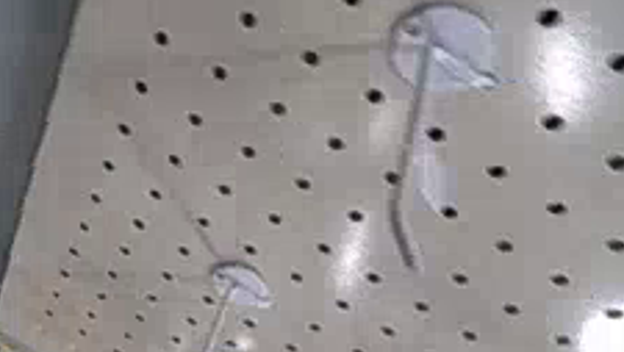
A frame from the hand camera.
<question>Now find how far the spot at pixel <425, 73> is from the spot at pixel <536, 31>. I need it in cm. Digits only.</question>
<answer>4.1</answer>
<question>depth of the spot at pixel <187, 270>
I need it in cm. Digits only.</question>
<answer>34.3</answer>
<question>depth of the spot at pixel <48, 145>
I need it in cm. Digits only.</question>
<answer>30.7</answer>
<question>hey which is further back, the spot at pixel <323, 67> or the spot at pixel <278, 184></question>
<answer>spot at pixel <278, 184></answer>
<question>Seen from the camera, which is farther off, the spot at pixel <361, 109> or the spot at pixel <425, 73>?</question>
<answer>spot at pixel <361, 109></answer>
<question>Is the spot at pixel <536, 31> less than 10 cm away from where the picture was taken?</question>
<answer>no</answer>
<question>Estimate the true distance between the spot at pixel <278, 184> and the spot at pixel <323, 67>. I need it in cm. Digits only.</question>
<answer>6.6</answer>
